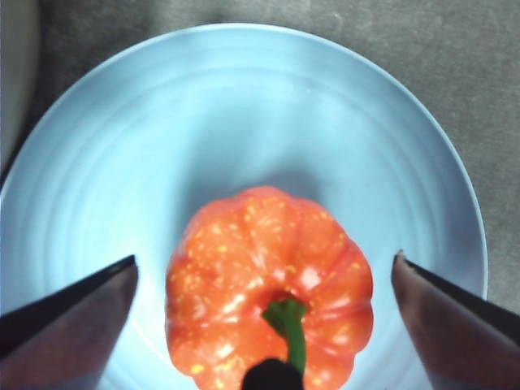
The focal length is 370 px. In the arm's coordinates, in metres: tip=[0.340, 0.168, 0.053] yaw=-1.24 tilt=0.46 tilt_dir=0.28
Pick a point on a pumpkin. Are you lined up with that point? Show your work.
Pumpkin: pixel (268, 288)
Where the gripper would land: (266, 264)
Gap right in the image ≈ 0.000 m
Gap up in the image ≈ -0.005 m
Image right, in the arm's axes = (cos(yaw), sin(yaw)) = (cos(-1.24), sin(-1.24)) = (0.325, -0.946)
Image up, in the arm's axes = (-sin(yaw), cos(yaw)) = (0.946, 0.325)
Move = gap right * image right + gap up * image up = 0.000 * (0.325, -0.946) + (-0.005) * (0.946, 0.325) = (-0.005, -0.002) m
Goal = tip + move = (0.340, 0.168) + (-0.005, -0.002) = (0.335, 0.166) m
Distance to move = sqrt((-0.005)^2 + (-0.002)^2) = 0.005 m
Lined up (within 0.02 m)? 0.005 < 0.02, so yes
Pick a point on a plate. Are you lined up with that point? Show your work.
Plate: pixel (244, 123)
Where the gripper would land: (266, 264)
Gap right in the image ≈ -0.010 m
Gap up in the image ≈ 0.064 m
Image right, in the arm's axes = (cos(yaw), sin(yaw)) = (cos(-1.24), sin(-1.24)) = (0.325, -0.946)
Image up, in the arm's axes = (-sin(yaw), cos(yaw)) = (0.946, 0.325)
Move = gap right * image right + gap up * image up = -0.010 * (0.325, -0.946) + 0.064 * (0.946, 0.325) = (0.057, 0.030) m
Goal = tip + move = (0.340, 0.168) + (0.057, 0.030) = (0.397, 0.198) m
Distance to move = sqrt(0.057^2 + 0.030^2) = 0.064 m
Lined up (within 0.02 m)? 0.064 >= 0.02, so no
